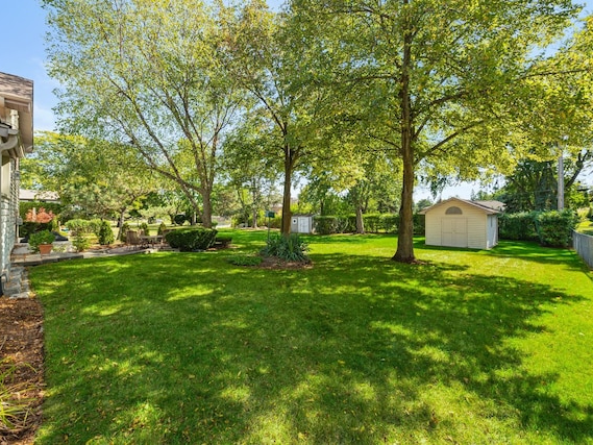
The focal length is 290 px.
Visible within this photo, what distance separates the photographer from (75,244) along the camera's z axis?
1159 centimetres

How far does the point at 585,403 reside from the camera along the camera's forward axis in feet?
9.63

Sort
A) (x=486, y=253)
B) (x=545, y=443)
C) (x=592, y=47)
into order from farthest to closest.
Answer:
(x=486, y=253)
(x=592, y=47)
(x=545, y=443)

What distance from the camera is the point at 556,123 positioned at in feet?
23.9

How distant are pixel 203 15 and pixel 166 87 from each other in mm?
3342

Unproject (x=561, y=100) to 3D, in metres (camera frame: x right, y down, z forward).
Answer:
(6.00, -2.77, 6.74)

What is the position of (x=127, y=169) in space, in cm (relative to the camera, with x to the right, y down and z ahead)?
(-754, -237, 1299)

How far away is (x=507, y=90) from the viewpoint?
690 centimetres

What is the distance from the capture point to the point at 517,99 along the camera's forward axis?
284 inches

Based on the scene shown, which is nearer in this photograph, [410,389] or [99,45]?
[410,389]

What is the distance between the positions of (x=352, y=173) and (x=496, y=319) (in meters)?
10.5

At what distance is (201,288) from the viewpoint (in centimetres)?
645

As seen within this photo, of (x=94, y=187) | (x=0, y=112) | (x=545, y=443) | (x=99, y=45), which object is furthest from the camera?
(x=94, y=187)

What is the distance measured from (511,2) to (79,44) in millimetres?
14651

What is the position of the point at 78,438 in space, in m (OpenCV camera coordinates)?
(-1.66, 1.65, 2.22)

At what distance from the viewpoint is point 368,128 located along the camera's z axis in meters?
10.1

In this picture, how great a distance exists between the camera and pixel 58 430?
2280 millimetres

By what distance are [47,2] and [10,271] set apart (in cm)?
1050

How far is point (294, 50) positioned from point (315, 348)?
9.67m

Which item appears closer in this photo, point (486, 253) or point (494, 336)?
point (494, 336)

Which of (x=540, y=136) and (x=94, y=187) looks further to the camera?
(x=94, y=187)

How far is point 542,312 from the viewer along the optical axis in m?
5.61

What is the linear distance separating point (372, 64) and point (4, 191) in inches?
406
